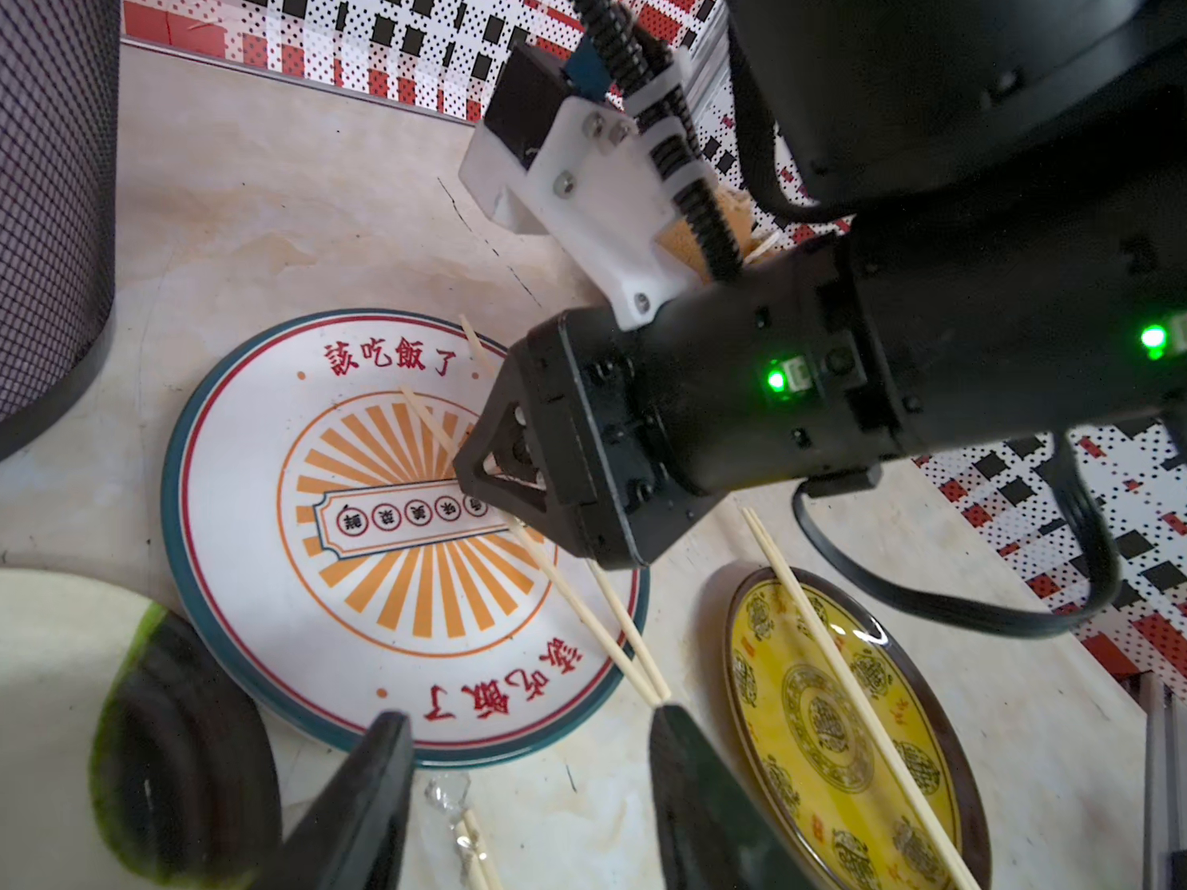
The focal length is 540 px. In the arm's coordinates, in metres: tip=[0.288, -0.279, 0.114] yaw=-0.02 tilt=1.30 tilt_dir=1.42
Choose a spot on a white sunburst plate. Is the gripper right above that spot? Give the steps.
White sunburst plate: at (363, 593)
Where the gripper would land: (380, 855)
Offset right in the image ≈ -0.022 m
Offset up in the image ≈ 0.073 m
Image right, in the arm's axes = (cos(yaw), sin(yaw)) = (cos(-0.02), sin(-0.02)) = (1.000, -0.020)
Image up, in the arm's axes = (-sin(yaw), cos(yaw)) = (0.020, 1.000)
Move = offset right × image right + offset up × image up = -0.022 × (1.000, -0.020) + 0.073 × (0.020, 1.000) = (-0.021, 0.073) m
New position = tip + move = (0.288, -0.279) + (-0.021, 0.073) = (0.267, -0.206) m
Length of the move = √((-0.021)² + 0.073²) = 0.076 m
Lined up (within 0.02 m)? 0.076 ≥ 0.02, so no
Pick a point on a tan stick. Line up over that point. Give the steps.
Tan stick: at (784, 570)
Where the gripper would land: (380, 855)
Offset right in the image ≈ 0.190 m
Offset up in the image ≈ 0.129 m
Image right, in the arm's axes = (cos(yaw), sin(yaw)) = (cos(-0.02), sin(-0.02)) = (1.000, -0.020)
Image up, in the arm's axes = (-sin(yaw), cos(yaw)) = (0.020, 1.000)
Move = offset right × image right + offset up × image up = 0.190 × (1.000, -0.020) + 0.129 × (0.020, 1.000) = (0.193, 0.125) m
New position = tip + move = (0.288, -0.279) + (0.193, 0.125) = (0.481, -0.154) m
Length of the move = √(0.193² + 0.125²) = 0.230 m
Lined up already (within 0.02 m)? 0.230 ≥ 0.02, so no
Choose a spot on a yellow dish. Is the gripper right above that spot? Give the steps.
Yellow dish: at (847, 817)
Where the gripper would land: (380, 855)
Offset right in the image ≈ 0.207 m
Offset up in the image ≈ 0.028 m
Image right, in the arm's axes = (cos(yaw), sin(yaw)) = (cos(-0.02), sin(-0.02)) = (1.000, -0.020)
Image up, in the arm's axes = (-sin(yaw), cos(yaw)) = (0.020, 1.000)
Move = offset right × image right + offset up × image up = 0.207 × (1.000, -0.020) + 0.028 × (0.020, 1.000) = (0.208, 0.024) m
New position = tip + move = (0.288, -0.279) + (0.208, 0.024) = (0.496, -0.255) m
Length of the move = √(0.208² + 0.024²) = 0.209 m
Lined up (within 0.02 m)? 0.209 ≥ 0.02, so no
